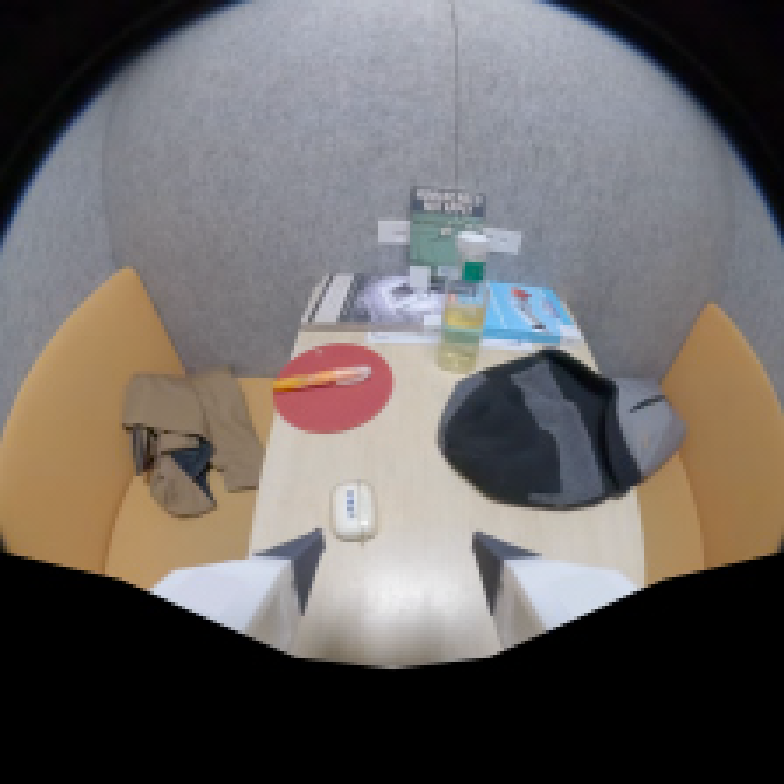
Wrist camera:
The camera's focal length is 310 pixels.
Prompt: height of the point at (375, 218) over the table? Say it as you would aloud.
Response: One hundred fifty-six millimetres

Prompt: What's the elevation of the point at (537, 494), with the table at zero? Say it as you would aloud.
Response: Twenty-two millimetres

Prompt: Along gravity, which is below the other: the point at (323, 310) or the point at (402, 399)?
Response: The point at (402, 399)

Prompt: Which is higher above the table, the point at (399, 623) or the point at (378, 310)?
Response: The point at (378, 310)

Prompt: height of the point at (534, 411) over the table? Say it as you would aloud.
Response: Nineteen millimetres

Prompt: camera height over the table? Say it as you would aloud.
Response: Three hundred four millimetres

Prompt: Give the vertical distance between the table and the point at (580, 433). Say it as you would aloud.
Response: Twenty-eight millimetres

